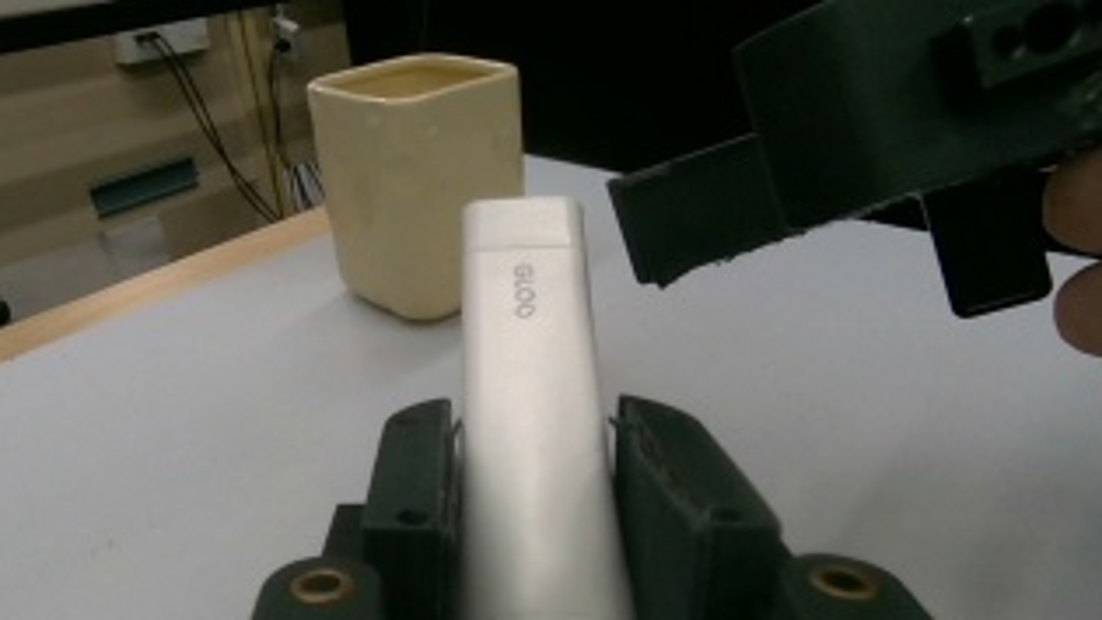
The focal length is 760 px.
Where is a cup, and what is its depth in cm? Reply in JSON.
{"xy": [414, 180], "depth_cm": 33.4}
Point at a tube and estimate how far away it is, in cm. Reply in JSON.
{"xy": [526, 352], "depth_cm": 9.6}
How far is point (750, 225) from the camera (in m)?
0.162
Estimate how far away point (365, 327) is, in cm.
39.0
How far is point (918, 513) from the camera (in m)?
0.251
